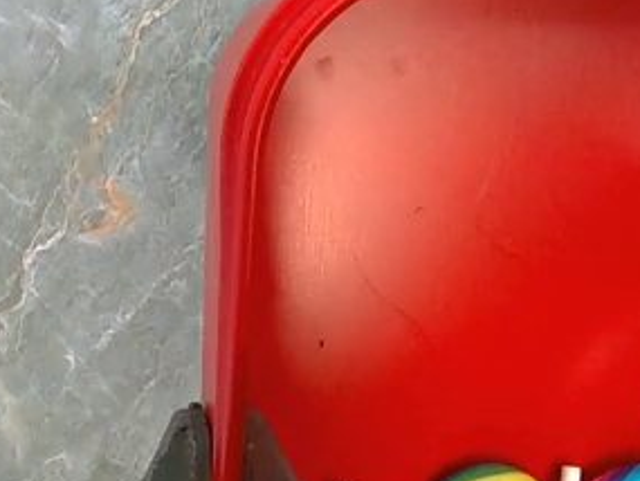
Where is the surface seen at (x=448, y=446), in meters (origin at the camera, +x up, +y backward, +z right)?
(-0.038, -0.164, 0.024)

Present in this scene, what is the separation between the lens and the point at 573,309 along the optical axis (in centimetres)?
15.9

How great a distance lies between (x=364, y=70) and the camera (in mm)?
143

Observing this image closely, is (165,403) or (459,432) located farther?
(165,403)

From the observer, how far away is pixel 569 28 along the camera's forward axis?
145mm

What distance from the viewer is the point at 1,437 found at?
0.26 meters

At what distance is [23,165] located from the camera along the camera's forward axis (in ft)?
0.80

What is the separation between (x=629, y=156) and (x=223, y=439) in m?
0.08

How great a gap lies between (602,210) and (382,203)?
0.04 meters

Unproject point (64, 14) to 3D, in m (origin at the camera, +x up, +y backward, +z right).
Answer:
(0.059, -0.232, -0.068)

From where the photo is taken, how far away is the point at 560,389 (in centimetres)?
16.4

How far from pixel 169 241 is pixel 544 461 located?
0.378ft

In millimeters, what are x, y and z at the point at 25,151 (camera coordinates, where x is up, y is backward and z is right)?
(25, -243, -83)

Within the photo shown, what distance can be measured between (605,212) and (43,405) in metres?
0.17

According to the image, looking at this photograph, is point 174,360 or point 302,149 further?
point 174,360

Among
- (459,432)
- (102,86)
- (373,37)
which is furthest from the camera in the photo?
(102,86)

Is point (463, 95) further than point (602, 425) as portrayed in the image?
No

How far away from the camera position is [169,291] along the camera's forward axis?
0.24m

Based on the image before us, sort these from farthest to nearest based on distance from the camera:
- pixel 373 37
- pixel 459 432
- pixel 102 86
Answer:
pixel 102 86 → pixel 459 432 → pixel 373 37

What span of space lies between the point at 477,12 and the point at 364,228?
0.124 feet

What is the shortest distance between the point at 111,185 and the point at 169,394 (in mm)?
60

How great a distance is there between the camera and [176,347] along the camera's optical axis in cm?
24.1

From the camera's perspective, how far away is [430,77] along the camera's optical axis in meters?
0.14
